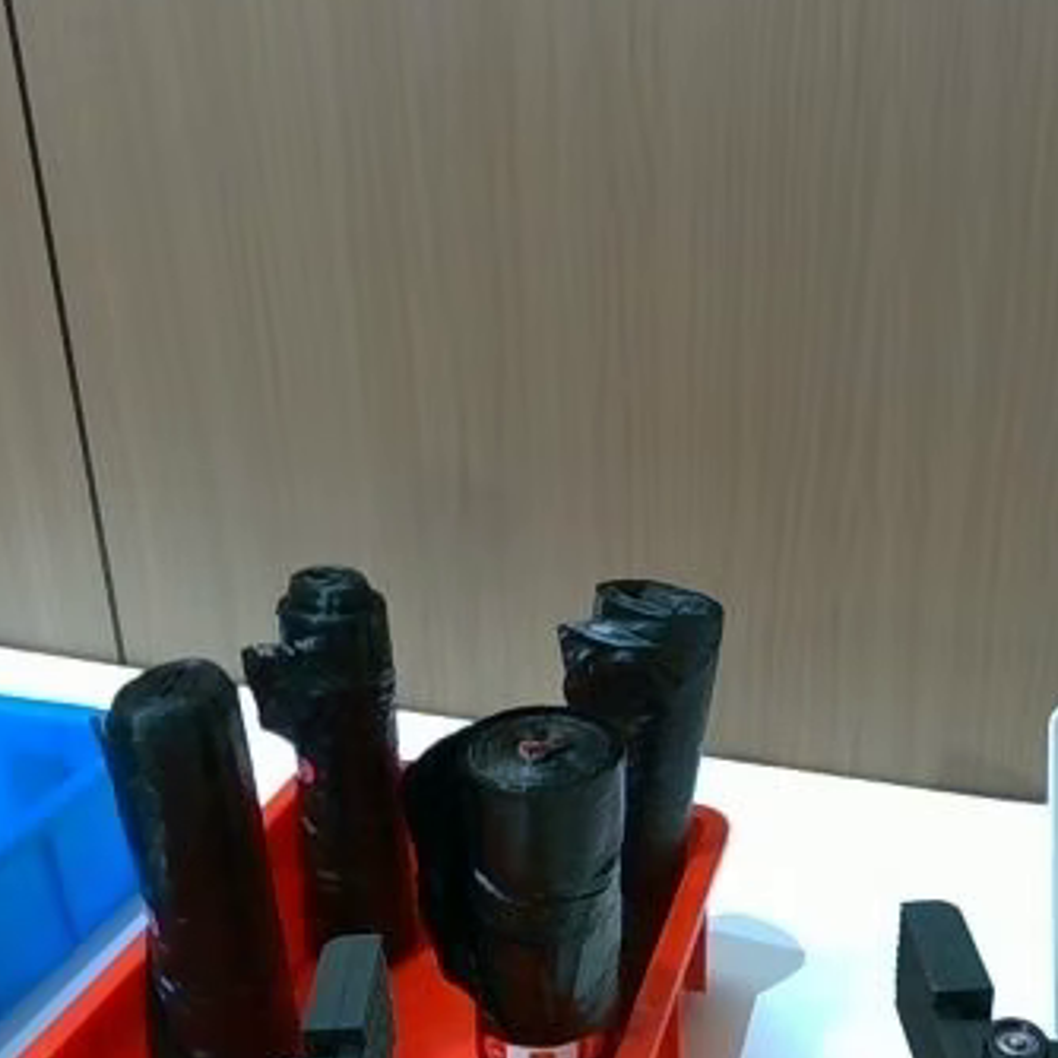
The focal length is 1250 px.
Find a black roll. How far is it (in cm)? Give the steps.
Location: (223, 1015)
Opposite edges: (140, 884), (266, 865)
Size in the image = sqrt((266 - 140)^2 + (884 - 865)^2) = 127 px
Physical size: about 3.7 cm
Depth = focal length * physical size / size in the image = 1250 * 3.7 / 127 = 36.4 cm
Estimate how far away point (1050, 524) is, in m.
0.562
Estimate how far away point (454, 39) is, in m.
0.569
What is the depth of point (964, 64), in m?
0.507
